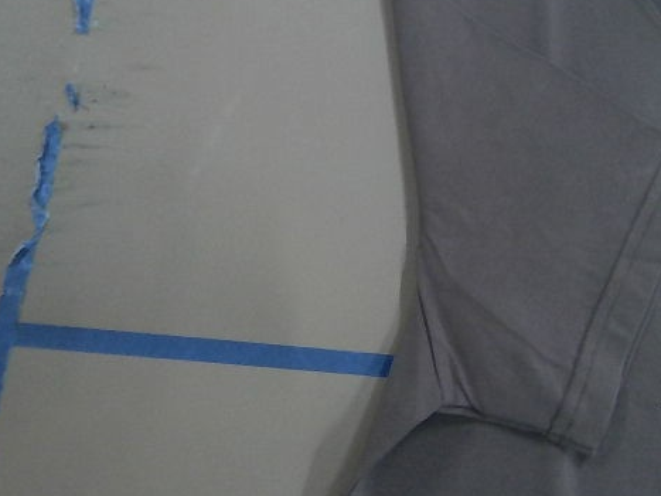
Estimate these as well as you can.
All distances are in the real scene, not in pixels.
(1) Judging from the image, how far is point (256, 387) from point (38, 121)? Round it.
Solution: Roughly 0.16 m.
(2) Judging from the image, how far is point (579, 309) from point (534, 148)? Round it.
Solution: Roughly 0.08 m.
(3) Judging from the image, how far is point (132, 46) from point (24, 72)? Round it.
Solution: Roughly 0.05 m.
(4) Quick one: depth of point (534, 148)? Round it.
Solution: Its depth is about 0.33 m.
